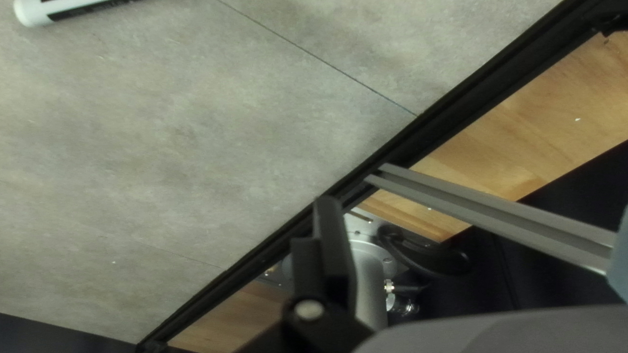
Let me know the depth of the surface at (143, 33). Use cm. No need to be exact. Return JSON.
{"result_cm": 32}

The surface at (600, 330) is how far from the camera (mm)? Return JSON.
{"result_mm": 79}

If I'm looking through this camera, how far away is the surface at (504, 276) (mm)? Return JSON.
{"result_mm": 582}

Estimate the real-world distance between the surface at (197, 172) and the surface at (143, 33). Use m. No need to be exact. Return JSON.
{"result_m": 0.14}

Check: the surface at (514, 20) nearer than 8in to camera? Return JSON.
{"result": false}

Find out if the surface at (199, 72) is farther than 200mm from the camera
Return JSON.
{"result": true}

